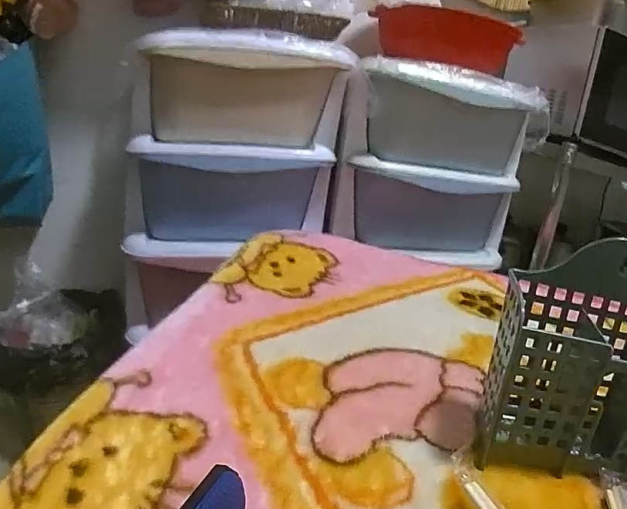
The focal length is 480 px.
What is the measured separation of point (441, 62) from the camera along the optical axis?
2.634 feet

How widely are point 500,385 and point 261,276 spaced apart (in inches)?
14.22

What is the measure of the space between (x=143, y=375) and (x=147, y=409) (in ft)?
0.144

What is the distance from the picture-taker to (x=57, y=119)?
920 mm

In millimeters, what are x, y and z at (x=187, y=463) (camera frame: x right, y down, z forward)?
(-86, 126, 275)

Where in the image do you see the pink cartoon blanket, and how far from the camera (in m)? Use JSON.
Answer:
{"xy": [139, 470], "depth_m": 0.264}

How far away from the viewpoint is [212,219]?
2.590ft

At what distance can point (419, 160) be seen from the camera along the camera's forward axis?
802 mm

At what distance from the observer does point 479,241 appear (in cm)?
90.9

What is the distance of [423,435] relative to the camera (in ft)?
1.034

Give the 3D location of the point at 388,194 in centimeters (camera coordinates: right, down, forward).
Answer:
(12.9, -10.7, 83.6)

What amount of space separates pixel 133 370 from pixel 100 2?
2.850 feet

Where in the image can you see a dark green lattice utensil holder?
[602,384]

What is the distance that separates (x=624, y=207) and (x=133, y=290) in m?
1.466

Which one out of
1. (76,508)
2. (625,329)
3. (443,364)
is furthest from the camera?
(443,364)

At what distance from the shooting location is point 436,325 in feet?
1.626

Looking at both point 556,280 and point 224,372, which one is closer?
point 556,280

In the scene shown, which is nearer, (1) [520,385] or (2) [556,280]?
(1) [520,385]

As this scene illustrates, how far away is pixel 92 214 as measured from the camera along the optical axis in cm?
101.7
